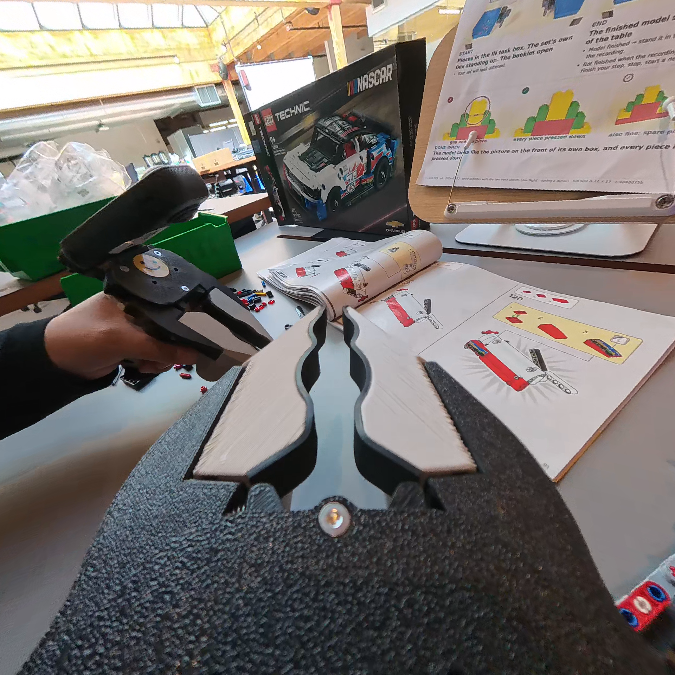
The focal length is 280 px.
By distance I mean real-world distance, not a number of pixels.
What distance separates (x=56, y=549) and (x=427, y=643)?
29.1cm

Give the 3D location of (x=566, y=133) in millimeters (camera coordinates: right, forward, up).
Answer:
(244, 302, 218)

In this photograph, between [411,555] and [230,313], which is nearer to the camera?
[411,555]

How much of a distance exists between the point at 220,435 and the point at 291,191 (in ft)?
2.47

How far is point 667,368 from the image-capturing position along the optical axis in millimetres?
207

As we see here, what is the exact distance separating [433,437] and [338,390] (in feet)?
0.64

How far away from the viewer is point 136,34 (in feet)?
16.33

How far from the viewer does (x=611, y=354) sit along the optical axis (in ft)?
0.74

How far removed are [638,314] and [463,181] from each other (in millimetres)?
238

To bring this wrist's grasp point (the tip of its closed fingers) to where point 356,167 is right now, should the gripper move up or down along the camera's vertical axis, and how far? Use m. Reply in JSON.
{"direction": "up", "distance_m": 0.305}

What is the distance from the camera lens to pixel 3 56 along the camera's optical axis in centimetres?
419.5

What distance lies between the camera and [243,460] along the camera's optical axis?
6.5 centimetres

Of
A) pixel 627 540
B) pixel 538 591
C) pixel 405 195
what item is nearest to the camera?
pixel 538 591

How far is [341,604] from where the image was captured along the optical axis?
42mm

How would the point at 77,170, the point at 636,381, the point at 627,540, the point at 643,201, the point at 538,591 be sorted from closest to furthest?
1. the point at 538,591
2. the point at 627,540
3. the point at 636,381
4. the point at 643,201
5. the point at 77,170

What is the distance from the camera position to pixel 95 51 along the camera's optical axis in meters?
4.74

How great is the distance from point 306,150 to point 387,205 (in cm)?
23.0

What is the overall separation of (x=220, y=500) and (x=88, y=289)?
0.54 m

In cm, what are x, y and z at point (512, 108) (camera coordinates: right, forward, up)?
(20.3, 32.8, 26.6)

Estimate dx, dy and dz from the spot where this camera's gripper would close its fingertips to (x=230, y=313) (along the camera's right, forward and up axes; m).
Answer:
(-0.099, 0.109, 0.009)

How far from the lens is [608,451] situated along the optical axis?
173mm

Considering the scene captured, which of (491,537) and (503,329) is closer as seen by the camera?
(491,537)

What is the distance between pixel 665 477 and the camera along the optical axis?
0.512ft

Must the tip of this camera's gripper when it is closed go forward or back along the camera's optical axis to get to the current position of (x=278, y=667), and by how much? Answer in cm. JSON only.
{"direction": "back", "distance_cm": 11.6}

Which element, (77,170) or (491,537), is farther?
(77,170)

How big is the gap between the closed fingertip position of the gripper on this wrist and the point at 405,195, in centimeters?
41.9

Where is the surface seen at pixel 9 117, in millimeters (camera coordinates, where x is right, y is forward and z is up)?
(-5293, 4572, 3545)
